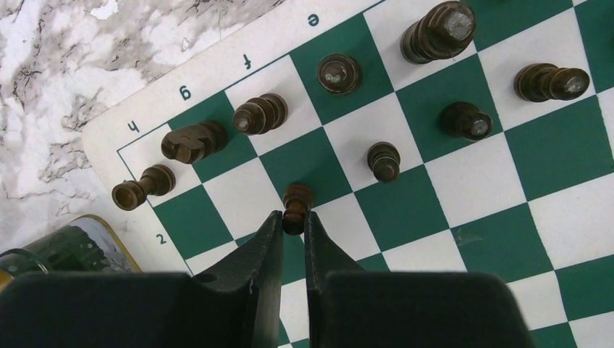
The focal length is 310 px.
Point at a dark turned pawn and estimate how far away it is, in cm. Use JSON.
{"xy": [544, 81], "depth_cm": 11.7}
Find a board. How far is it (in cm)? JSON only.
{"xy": [495, 206], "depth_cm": 15.1}
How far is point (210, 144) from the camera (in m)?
0.15
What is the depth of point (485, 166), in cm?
14.6
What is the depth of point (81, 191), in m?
0.19
